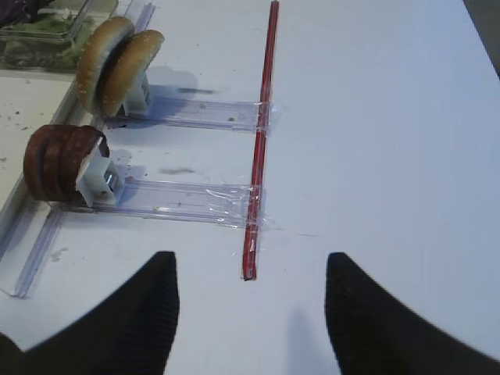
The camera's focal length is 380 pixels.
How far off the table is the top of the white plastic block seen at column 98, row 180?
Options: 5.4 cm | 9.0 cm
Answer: 5.4 cm
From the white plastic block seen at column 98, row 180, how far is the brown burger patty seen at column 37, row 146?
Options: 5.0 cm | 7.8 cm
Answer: 5.0 cm
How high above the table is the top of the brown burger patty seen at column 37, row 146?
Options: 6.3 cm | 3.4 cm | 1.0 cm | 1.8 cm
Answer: 6.3 cm
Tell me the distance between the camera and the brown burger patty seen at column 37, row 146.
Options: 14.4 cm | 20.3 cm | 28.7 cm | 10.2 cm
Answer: 28.7 cm
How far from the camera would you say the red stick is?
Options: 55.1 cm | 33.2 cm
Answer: 33.2 cm
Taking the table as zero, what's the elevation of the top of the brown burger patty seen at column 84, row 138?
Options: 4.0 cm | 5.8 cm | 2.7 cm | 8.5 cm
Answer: 5.8 cm
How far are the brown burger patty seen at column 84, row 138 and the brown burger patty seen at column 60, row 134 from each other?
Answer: 1.7 cm
